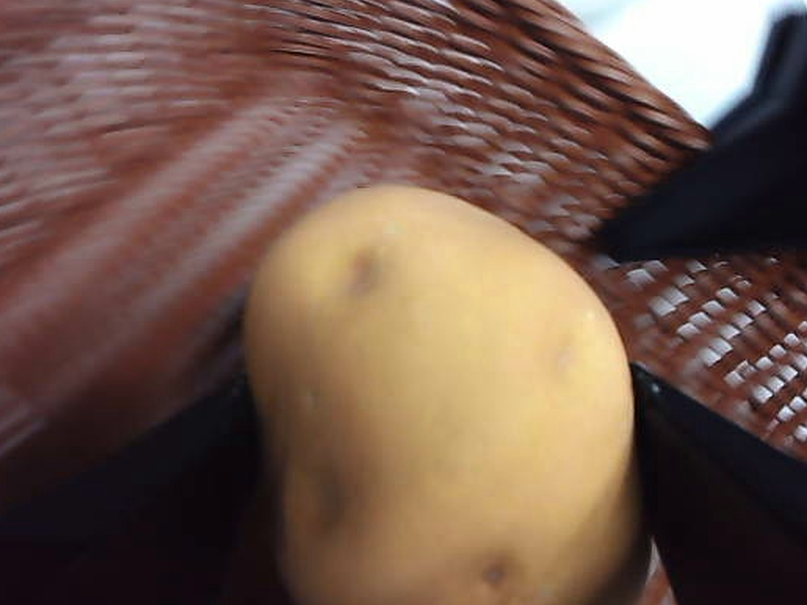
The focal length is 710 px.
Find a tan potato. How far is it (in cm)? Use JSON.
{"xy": [448, 405], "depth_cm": 9.1}
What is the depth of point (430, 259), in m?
0.102
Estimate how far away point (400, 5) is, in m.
0.241
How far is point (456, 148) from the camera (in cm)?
25.0
